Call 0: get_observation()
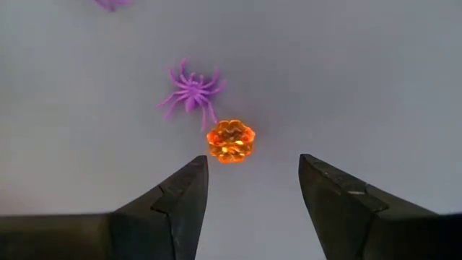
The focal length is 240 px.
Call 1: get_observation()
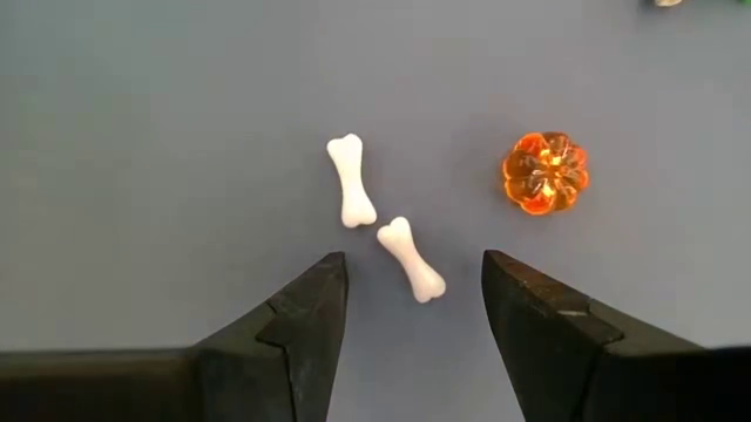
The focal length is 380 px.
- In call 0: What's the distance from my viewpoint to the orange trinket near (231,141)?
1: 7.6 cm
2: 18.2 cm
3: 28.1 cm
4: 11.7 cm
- 4: 11.7 cm
